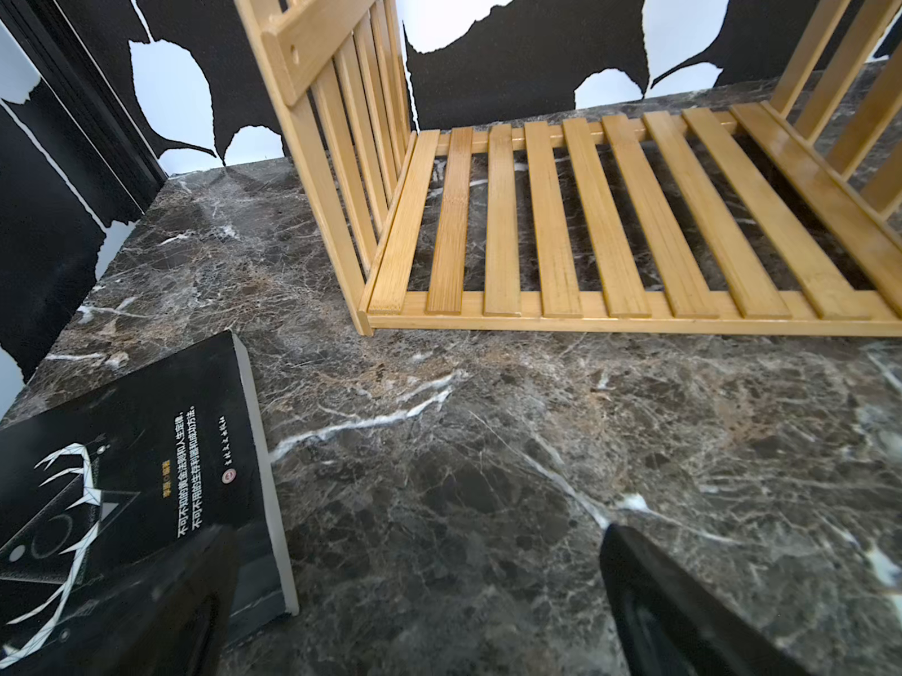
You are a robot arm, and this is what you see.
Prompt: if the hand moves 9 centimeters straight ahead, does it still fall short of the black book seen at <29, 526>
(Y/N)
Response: N

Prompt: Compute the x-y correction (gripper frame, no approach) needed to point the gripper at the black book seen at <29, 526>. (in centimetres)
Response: left 17.7; down 6.6

